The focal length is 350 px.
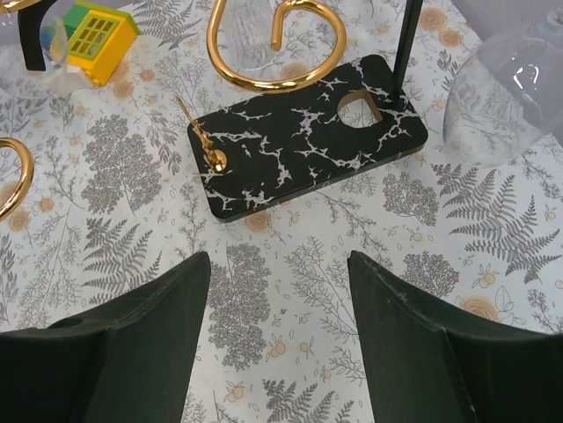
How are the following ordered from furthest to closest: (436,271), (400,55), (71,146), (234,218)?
(71,146) → (234,218) → (436,271) → (400,55)

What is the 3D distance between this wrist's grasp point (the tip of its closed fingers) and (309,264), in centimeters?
23.4

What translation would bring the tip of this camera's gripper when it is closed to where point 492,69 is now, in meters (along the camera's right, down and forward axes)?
(0.140, -0.115, 0.076)

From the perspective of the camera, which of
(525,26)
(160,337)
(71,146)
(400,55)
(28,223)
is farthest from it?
(71,146)

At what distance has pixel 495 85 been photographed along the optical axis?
0.230m

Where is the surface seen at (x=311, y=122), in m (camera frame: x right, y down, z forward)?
(0.036, -0.111, 0.412)

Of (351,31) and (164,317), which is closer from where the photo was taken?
(164,317)

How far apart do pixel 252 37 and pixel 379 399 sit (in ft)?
1.633

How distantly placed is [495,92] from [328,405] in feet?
0.995

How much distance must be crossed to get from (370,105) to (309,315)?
26.1 cm

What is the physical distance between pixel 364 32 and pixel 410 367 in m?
0.493

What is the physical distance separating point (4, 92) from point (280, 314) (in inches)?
20.57

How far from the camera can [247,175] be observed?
399 millimetres

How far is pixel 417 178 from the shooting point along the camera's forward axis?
15.60 inches

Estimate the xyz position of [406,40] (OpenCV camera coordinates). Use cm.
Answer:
(11.6, -16.2, 31.9)

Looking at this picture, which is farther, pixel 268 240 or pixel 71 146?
pixel 71 146

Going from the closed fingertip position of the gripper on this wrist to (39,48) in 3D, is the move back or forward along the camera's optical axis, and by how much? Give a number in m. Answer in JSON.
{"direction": "forward", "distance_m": 0.057}

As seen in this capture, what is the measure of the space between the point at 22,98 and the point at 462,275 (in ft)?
2.072

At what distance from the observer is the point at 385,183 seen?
1.307ft

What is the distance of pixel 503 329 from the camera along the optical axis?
7.1cm

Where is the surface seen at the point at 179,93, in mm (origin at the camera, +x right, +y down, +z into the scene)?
(-141, -166, 472)

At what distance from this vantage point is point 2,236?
0.431 metres

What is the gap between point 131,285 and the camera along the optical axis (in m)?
0.393

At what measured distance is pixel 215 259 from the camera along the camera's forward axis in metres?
0.391

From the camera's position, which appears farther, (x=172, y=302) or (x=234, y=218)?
(x=234, y=218)

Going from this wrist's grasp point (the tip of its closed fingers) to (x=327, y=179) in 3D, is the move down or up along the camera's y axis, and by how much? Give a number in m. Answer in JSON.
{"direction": "up", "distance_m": 0.059}

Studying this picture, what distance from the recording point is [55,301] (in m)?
0.396
